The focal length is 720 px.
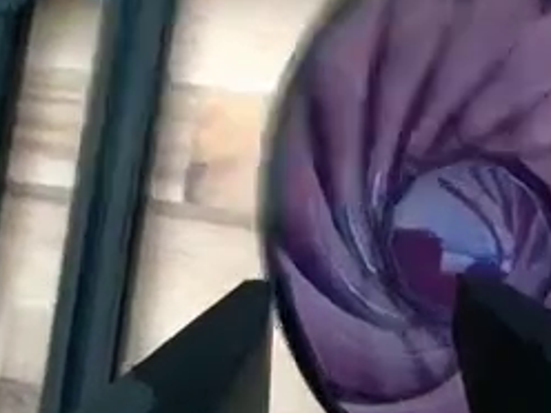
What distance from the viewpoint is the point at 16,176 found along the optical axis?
0.259 metres

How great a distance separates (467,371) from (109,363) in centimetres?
17.3

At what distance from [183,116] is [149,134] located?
0.046 ft

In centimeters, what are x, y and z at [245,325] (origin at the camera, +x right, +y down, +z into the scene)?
(-0.3, 1.4, 8.6)

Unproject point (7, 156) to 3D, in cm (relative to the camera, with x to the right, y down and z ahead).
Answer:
(-9.5, -1.8, 25.9)

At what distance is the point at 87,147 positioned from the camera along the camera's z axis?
0.248 meters

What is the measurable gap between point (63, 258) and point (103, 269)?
1.4 cm

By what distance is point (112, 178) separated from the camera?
0.251m

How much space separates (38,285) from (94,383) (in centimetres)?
4.0

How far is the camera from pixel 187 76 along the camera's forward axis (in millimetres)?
262

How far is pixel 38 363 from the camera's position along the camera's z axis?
254mm

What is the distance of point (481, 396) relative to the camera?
9.4 centimetres

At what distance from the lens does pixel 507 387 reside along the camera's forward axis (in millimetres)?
86

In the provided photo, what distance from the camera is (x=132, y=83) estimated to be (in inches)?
9.86

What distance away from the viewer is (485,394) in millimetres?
92

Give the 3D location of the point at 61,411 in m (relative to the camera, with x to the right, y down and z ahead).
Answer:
(-0.072, 0.069, 0.246)
